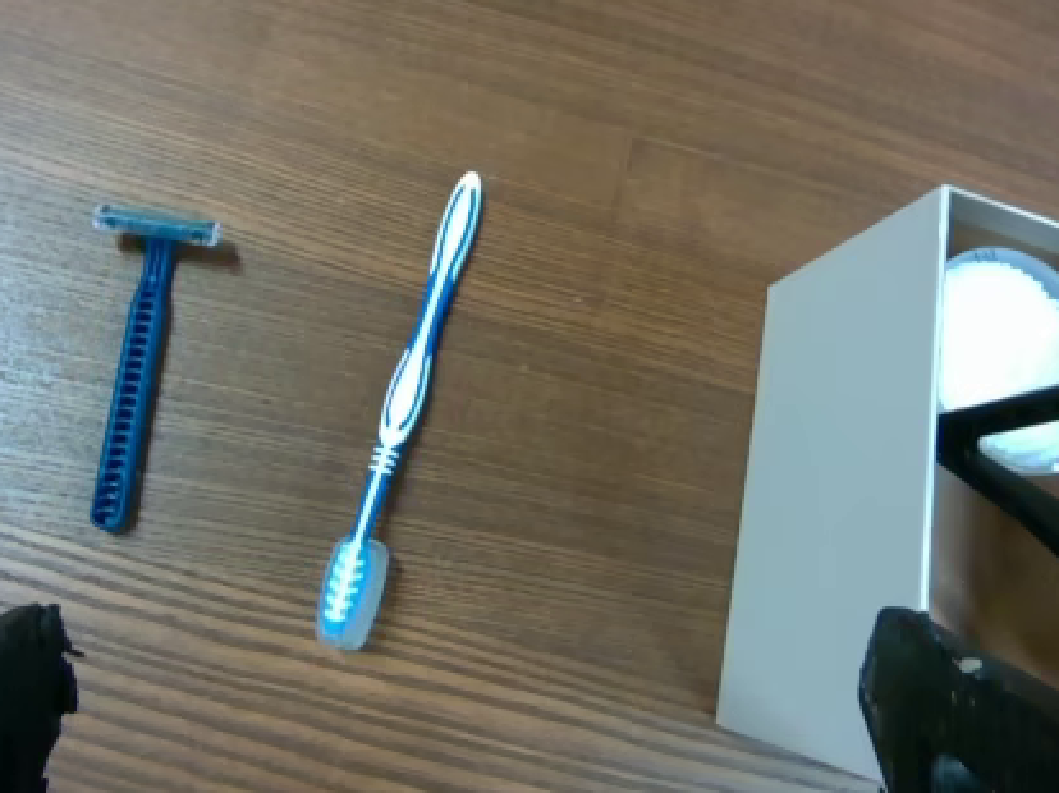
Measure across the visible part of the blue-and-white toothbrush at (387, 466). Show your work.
Physical size ~ 18.7 cm
Edges: (336, 646), (471, 172)
Apparent size = sqrt((471 - 336)**2 + (646 - 172)**2) = 493 px
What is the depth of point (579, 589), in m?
0.312
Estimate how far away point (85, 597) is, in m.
0.276
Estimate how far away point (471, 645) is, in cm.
29.8
